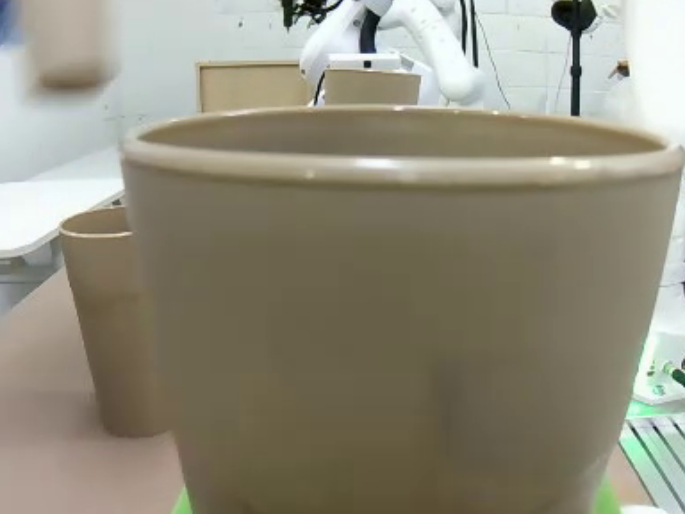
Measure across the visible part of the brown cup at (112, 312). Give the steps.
Real size ≈ 17.5 cm
Endpoints: (90, 211), (140, 436)
Size in pixels = √((140 - 90)² + (436 - 211)²) = 230 px
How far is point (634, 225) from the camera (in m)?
0.068
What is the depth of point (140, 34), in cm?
314.2
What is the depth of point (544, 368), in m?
0.071
